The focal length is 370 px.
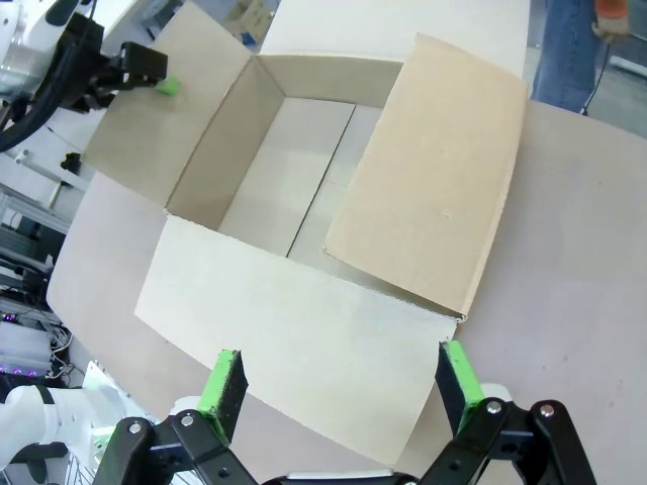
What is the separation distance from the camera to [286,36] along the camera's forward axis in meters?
0.430

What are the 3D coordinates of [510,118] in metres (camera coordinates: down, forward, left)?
(-0.115, 0.271, -0.164)

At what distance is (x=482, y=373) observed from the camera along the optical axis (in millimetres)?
325

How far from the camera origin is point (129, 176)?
0.373m

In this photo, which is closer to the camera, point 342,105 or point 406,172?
point 406,172

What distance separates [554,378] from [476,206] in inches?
7.44

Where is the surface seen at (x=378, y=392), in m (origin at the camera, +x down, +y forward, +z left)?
(0.107, 0.269, -0.047)

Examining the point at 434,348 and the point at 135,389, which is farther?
the point at 135,389

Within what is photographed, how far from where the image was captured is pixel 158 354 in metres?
0.496

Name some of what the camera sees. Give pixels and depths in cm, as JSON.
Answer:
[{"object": "box", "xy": [303, 192], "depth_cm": 48.3}]

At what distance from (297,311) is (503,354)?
20.5cm

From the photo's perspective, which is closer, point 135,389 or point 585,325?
point 585,325

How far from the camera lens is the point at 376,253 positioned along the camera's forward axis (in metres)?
0.268

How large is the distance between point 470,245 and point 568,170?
197 millimetres

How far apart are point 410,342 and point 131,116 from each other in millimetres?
363

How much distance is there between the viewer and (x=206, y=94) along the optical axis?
0.409 m

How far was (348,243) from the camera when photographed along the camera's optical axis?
271mm

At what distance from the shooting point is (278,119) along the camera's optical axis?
0.520m
